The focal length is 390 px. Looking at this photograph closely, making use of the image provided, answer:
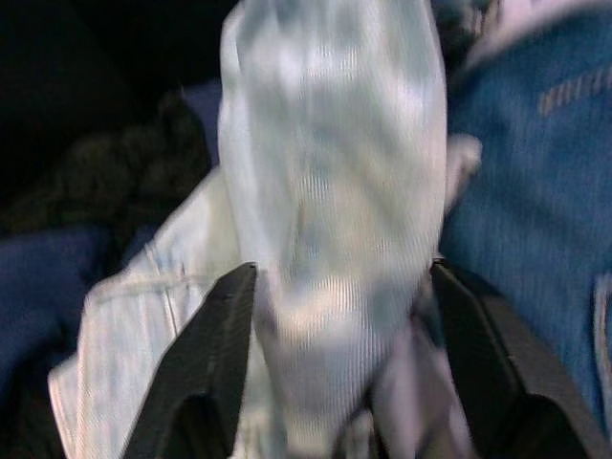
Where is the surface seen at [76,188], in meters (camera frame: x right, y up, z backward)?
(-0.138, 0.021, -0.231)

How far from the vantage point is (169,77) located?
301mm

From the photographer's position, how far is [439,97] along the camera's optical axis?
89 millimetres

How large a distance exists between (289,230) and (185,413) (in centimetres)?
5.8

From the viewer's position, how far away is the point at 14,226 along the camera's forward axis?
207mm

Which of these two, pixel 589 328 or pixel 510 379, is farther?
pixel 589 328

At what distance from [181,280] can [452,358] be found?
146 mm

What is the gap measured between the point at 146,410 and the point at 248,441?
0.08 metres

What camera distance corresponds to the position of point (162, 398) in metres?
0.07

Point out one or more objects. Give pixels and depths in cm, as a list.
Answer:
- pale blue garment [334,190]: 10.0 cm

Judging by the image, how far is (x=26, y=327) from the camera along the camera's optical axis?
0.17m

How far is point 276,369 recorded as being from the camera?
0.11 metres

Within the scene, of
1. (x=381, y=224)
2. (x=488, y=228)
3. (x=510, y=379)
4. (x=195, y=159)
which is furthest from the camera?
(x=195, y=159)

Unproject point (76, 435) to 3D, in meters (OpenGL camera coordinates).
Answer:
(-0.084, -0.077, -0.141)

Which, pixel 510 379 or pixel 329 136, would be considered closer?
pixel 510 379

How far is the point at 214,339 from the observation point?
0.08 metres

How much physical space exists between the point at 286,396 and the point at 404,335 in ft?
0.12

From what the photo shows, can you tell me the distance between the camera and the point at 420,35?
86mm
